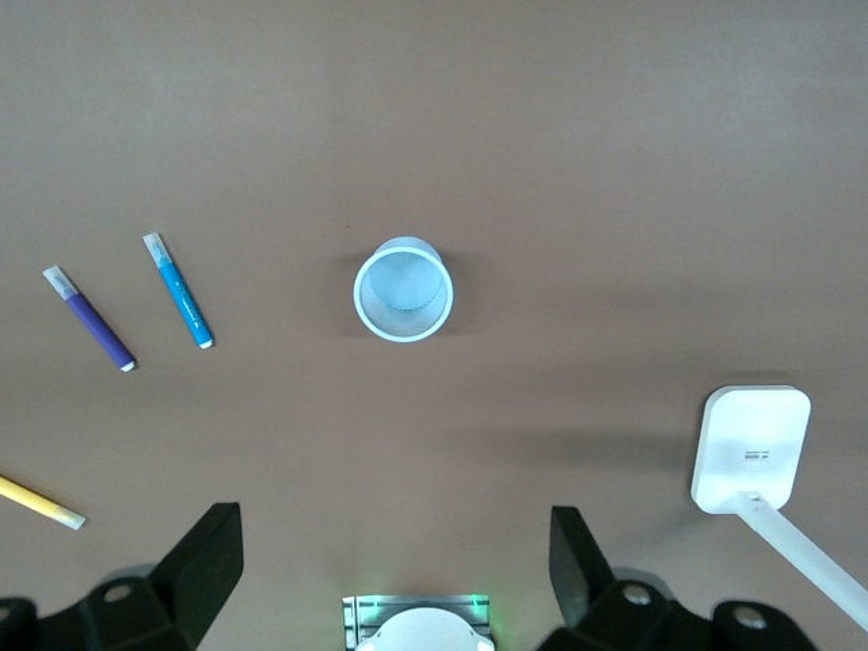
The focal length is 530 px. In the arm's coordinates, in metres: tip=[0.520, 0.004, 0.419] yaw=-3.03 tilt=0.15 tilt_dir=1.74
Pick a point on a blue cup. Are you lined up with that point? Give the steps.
Blue cup: pixel (403, 292)
Where the gripper would land: (419, 280)
Offset right in the image ~ -0.018 m
Offset up in the image ~ -0.014 m
Image right, in the arm's axes = (cos(yaw), sin(yaw)) = (cos(-3.03), sin(-3.03)) = (-0.994, -0.111)
Image up, in the arm's axes = (-sin(yaw), cos(yaw)) = (0.111, -0.994)
Move = offset right * image right + offset up * image up = -0.018 * (-0.994, -0.111) + (-0.014) * (0.111, -0.994) = (0.016, 0.016) m
Target = tip + move = (0.520, 0.004) + (0.016, 0.016) = (0.536, 0.020) m
Distance to move = sqrt(0.016**2 + 0.016**2) = 0.023 m
Lined up (within 0.02 m)? 0.023 >= 0.02, so no
